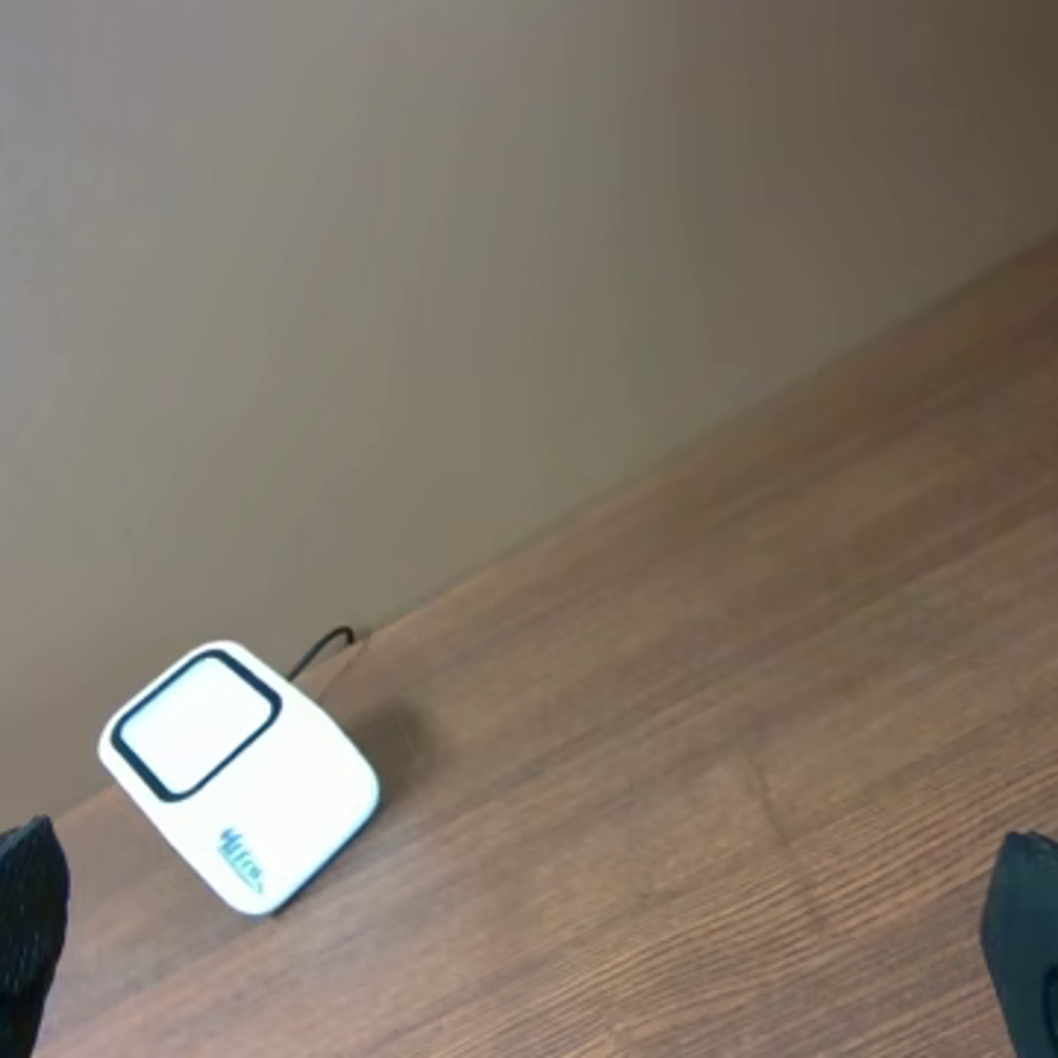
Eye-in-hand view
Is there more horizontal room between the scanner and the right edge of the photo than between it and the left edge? Yes
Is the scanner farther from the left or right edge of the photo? Right
